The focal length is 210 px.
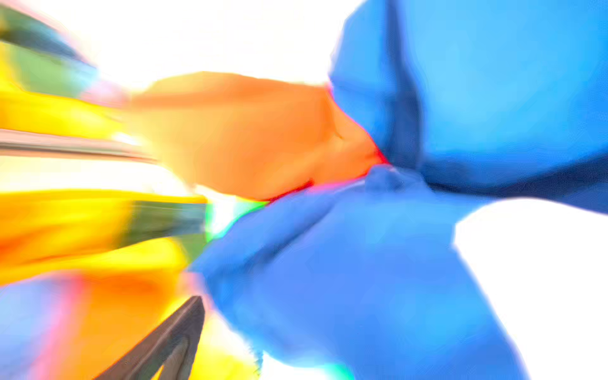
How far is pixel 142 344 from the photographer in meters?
0.067

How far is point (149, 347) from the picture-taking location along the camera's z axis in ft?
0.216

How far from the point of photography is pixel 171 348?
0.246ft

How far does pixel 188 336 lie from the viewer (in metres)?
0.085

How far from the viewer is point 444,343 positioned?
64mm

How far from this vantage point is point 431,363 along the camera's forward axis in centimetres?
6.4
